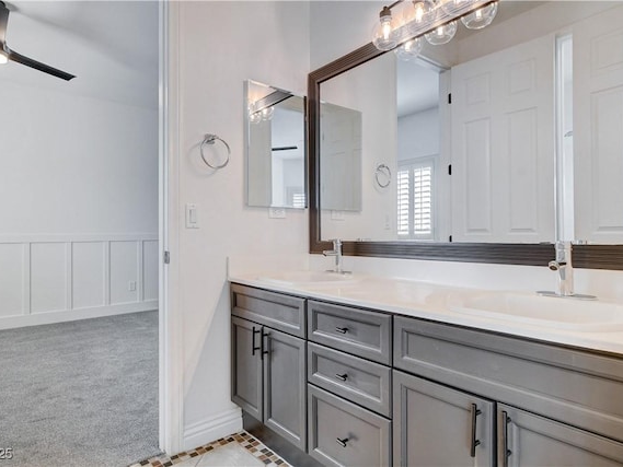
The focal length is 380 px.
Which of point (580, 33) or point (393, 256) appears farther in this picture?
point (393, 256)

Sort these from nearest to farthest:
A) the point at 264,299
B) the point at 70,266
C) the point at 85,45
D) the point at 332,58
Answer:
the point at 264,299, the point at 332,58, the point at 85,45, the point at 70,266

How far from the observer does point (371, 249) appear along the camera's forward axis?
2.04 m

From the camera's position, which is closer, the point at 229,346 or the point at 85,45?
the point at 229,346

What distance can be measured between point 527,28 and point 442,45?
1.15ft

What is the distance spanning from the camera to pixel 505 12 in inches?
60.3

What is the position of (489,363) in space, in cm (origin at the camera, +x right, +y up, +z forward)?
(46, -33, 98)

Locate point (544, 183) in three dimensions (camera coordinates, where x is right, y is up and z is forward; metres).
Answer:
(0.86, 0.19, 1.41)

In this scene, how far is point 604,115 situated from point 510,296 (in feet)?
2.21

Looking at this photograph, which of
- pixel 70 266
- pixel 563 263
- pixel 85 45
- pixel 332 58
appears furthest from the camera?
pixel 70 266

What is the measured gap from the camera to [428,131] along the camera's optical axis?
1.79m

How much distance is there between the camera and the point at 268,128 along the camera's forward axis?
2150 mm

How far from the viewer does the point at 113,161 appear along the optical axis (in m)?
4.62

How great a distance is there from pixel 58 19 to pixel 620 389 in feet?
12.6

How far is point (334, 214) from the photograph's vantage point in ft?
7.35

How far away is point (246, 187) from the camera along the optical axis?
203 centimetres

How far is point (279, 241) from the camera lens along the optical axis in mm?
2179

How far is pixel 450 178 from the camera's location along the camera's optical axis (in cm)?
170

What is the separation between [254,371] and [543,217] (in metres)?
1.38

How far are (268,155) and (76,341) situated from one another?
8.92ft

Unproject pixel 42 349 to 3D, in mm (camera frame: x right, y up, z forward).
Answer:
(-2325, -1001, 3191)

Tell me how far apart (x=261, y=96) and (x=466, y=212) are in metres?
1.26
